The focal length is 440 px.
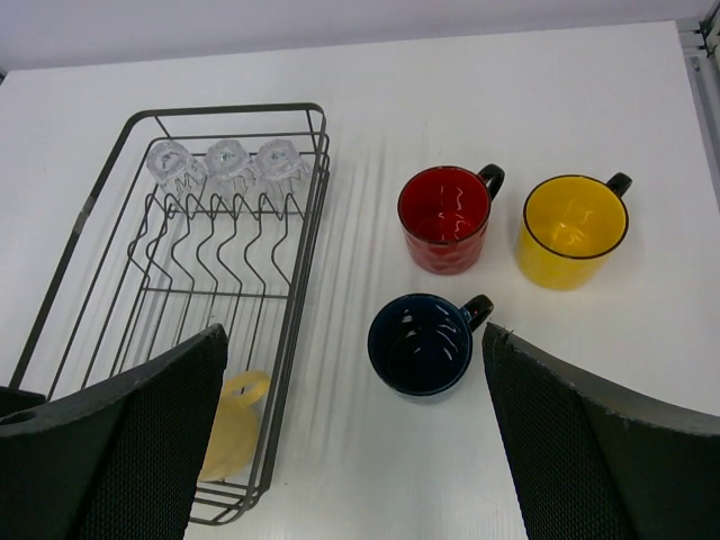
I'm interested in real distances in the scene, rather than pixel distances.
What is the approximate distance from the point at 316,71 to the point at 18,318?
530 mm

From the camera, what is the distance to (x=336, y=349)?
0.470m

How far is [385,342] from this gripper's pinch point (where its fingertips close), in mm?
262

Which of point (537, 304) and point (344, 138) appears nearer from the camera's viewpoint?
point (537, 304)

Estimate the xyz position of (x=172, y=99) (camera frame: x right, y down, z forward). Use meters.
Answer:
(-0.292, -0.270, 0.687)

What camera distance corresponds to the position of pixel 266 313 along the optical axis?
1.648ft

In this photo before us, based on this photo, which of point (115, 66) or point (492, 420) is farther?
point (115, 66)

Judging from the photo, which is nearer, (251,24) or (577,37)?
(577,37)

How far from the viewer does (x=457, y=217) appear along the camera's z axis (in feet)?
1.584

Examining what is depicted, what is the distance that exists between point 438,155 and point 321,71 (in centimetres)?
24.0

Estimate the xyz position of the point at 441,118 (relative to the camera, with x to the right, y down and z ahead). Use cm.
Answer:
(10.9, -19.8, 57.2)

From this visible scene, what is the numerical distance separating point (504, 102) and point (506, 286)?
25.6 cm

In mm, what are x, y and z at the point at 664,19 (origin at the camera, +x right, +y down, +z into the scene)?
(409, -335, 581)

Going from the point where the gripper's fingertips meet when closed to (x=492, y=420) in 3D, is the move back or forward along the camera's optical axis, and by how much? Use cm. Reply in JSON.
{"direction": "forward", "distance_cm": 26.5}

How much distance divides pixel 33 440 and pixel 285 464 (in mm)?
407

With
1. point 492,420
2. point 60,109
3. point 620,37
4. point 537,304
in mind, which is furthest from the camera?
point 60,109

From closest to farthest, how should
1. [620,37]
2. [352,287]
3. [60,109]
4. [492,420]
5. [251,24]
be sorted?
[492,420] < [352,287] < [620,37] < [251,24] < [60,109]

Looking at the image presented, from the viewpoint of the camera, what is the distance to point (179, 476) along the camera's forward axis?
0.108m

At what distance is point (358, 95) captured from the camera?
0.617 meters

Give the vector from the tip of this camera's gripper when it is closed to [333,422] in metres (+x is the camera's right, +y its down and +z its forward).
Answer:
(-0.023, 0.131, 0.290)

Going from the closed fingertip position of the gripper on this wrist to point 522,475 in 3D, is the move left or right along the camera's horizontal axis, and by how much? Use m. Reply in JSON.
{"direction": "right", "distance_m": 0.044}

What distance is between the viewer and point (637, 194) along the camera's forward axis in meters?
0.480

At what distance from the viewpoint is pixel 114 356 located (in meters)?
0.516

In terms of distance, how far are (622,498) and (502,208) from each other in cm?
46.3

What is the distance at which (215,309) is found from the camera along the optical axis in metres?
0.516

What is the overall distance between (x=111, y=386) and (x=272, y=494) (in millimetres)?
383

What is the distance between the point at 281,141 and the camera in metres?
0.499
